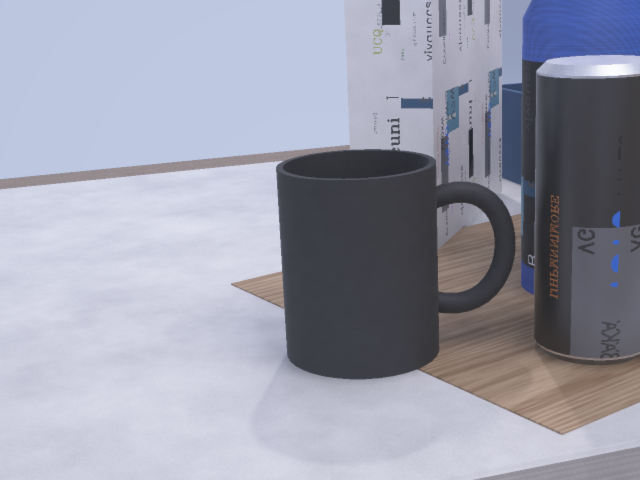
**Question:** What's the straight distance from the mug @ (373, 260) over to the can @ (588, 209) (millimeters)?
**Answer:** Around 95 mm

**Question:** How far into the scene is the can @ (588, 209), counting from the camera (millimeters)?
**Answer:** Around 428 mm

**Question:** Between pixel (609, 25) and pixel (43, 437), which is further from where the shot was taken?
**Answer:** Pixel (609, 25)

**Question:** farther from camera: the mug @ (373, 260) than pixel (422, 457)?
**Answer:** Yes

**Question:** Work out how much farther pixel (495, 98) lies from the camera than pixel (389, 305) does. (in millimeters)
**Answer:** Around 317 mm

